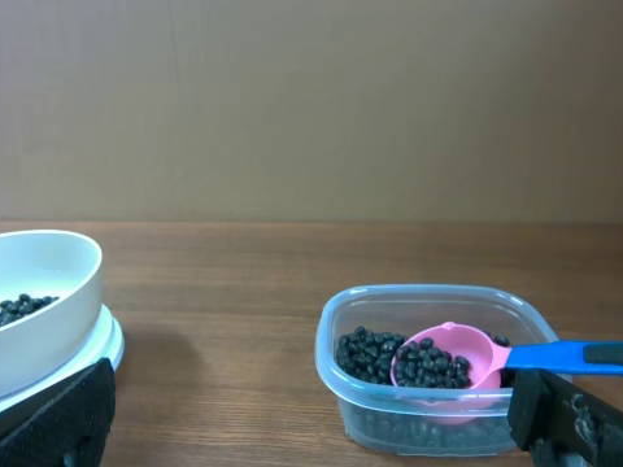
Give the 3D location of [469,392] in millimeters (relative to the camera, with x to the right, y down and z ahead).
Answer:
(89, 90, 236)

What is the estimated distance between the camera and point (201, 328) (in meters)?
0.412

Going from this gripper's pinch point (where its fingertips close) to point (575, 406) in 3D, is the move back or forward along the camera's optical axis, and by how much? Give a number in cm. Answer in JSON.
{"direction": "back", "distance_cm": 2.0}

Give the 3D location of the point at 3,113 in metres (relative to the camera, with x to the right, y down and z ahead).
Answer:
(-0.441, -0.172, 0.604)

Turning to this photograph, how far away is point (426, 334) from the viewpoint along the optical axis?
0.325 meters

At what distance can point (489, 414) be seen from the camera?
9.13 inches

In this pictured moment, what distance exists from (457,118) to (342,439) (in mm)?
439

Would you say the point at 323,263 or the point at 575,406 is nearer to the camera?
the point at 575,406

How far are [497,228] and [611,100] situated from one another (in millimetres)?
218

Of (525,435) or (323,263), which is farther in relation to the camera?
(323,263)

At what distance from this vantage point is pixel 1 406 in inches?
11.12

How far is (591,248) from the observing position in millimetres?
543

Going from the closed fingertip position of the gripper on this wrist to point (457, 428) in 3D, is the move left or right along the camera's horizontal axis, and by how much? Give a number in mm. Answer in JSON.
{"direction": "right", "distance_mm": 89}

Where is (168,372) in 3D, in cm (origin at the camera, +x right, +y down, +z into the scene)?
(-12.2, 11.9, 36.1)

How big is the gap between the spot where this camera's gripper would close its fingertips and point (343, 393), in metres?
0.164

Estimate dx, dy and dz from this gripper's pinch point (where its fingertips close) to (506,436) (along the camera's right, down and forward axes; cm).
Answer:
(12.2, 9.4, 16.7)

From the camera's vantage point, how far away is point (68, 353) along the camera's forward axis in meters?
0.312

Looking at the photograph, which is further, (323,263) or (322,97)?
(322,97)

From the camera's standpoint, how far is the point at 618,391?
12.85 inches

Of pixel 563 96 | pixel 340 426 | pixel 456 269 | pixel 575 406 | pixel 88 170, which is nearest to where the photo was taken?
pixel 575 406

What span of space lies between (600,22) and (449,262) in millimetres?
345

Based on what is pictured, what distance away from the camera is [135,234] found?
0.612 metres

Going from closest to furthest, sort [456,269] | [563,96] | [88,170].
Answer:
[456,269]
[563,96]
[88,170]

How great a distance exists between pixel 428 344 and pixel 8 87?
2.116ft

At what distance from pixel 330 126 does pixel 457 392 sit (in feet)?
1.383

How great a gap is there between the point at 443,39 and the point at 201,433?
1.667 feet

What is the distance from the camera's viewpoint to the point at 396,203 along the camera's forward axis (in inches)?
24.53
